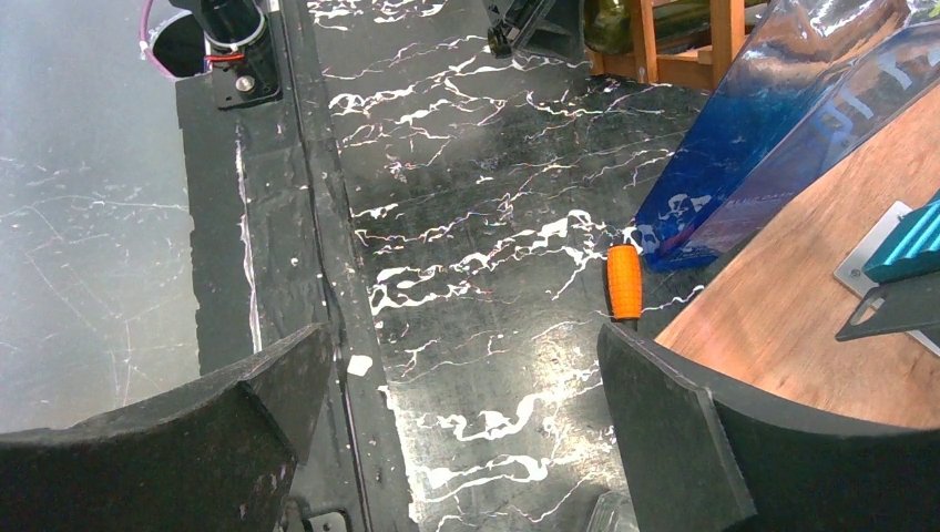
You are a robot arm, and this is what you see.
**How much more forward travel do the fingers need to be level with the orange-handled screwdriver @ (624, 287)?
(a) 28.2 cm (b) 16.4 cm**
b

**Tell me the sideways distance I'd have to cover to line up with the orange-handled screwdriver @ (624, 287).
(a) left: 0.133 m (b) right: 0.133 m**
b

